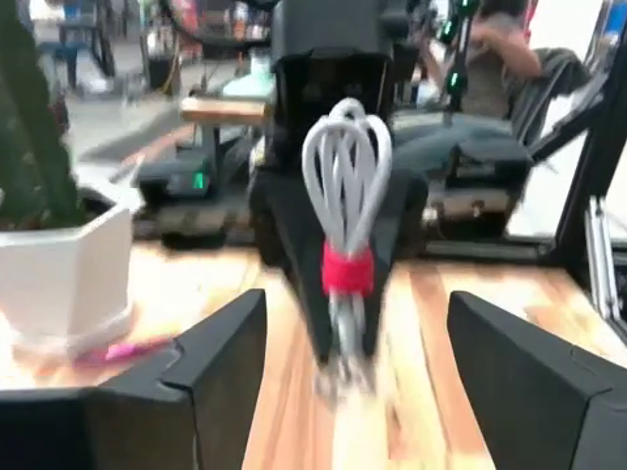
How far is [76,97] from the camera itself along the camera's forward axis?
491.1 centimetres

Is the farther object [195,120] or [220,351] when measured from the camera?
[195,120]

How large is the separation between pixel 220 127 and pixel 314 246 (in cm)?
148.6

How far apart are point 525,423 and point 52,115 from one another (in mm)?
424

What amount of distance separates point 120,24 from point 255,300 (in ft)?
18.590

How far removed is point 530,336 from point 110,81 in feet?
18.422

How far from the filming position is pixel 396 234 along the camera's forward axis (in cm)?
18.6

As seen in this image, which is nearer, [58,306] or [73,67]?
[58,306]

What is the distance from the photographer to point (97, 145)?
3583 mm

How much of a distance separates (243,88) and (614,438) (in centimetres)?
195.4

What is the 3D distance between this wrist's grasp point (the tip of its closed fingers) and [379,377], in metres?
0.332

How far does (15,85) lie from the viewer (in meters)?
0.348

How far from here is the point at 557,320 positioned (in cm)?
49.3

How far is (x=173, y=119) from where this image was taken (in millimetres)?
4366

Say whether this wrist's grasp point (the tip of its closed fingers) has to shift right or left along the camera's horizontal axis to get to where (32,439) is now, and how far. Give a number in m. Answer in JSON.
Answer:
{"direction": "left", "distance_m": 0.038}

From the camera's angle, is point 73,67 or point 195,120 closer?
point 195,120

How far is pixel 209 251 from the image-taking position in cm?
62.9

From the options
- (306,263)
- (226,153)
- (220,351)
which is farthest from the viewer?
(226,153)

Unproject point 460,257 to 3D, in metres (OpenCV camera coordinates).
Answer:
(0.213, 0.033, 0.603)

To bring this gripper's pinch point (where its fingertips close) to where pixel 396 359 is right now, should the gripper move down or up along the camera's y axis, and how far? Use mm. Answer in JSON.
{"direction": "down", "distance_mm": 110}

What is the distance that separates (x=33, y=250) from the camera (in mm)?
367

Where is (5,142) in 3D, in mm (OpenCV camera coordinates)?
(-259, -78, 365)

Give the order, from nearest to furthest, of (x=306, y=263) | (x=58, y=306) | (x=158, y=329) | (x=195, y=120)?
(x=306, y=263) < (x=58, y=306) < (x=158, y=329) < (x=195, y=120)

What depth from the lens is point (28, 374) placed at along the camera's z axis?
1.351 feet

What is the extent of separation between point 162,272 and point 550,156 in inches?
20.83

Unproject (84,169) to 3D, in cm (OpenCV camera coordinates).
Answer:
(-164.3, -47.4, 309.1)

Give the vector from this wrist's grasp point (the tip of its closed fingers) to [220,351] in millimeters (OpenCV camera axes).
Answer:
(-30, 0, -38)
